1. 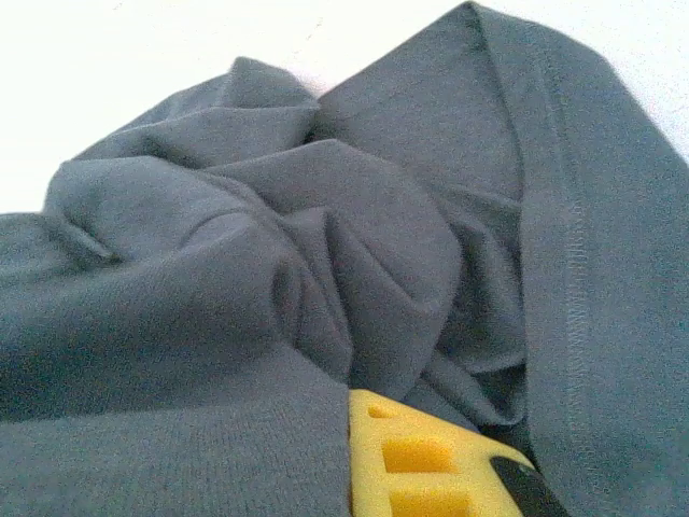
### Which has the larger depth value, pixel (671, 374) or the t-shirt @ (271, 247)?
pixel (671, 374)

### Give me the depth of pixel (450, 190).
roughly 193 mm

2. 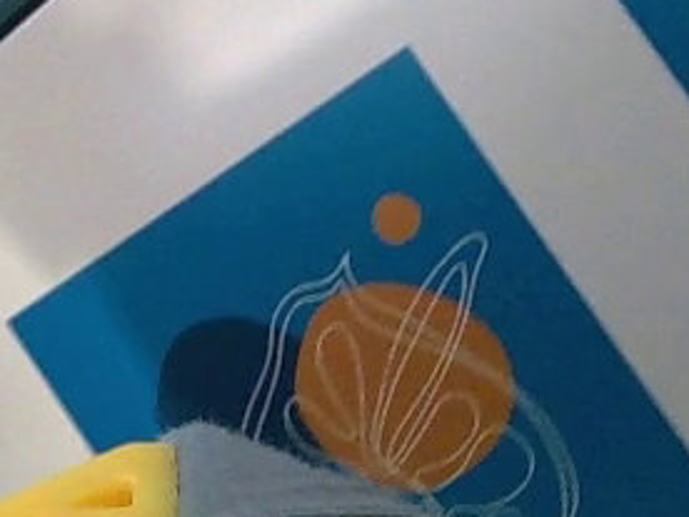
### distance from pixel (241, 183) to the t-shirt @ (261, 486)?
roughly 657 mm

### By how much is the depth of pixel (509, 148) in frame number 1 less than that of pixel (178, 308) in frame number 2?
597 mm

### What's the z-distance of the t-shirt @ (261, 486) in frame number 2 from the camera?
roughly 85 mm

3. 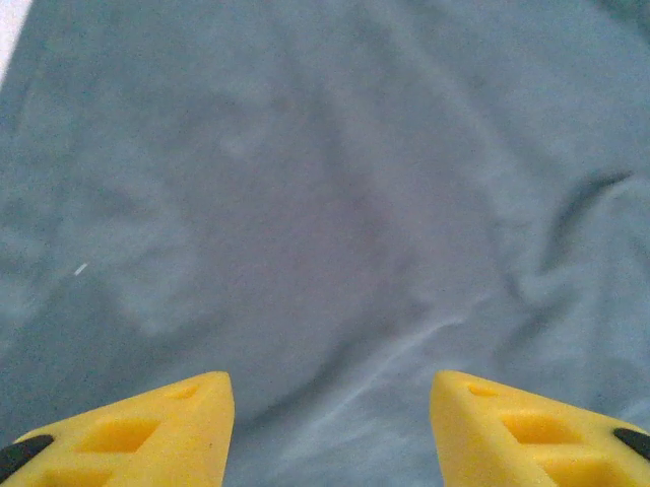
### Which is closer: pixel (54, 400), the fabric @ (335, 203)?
pixel (54, 400)

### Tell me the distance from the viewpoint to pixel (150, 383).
roughly 194 mm

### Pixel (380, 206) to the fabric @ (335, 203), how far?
roughly 30 mm

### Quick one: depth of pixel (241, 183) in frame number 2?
roughly 734 mm

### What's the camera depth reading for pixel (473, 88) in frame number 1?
roughly 186 mm

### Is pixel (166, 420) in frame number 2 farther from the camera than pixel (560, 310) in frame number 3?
yes

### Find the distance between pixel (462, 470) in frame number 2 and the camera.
roughly 762 mm

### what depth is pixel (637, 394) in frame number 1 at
roughly 148 mm

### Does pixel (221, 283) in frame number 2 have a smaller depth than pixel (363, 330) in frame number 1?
no

